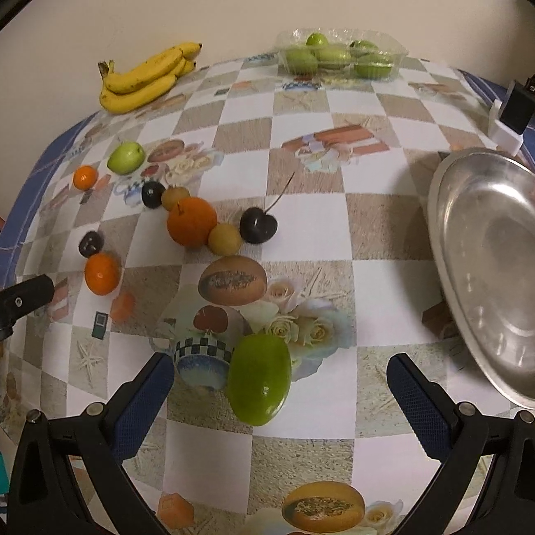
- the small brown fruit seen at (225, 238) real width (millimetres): 26
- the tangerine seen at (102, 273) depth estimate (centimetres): 18
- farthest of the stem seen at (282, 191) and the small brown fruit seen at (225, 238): stem
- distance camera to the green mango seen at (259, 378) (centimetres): 13
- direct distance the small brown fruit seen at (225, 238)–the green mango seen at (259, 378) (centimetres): 10
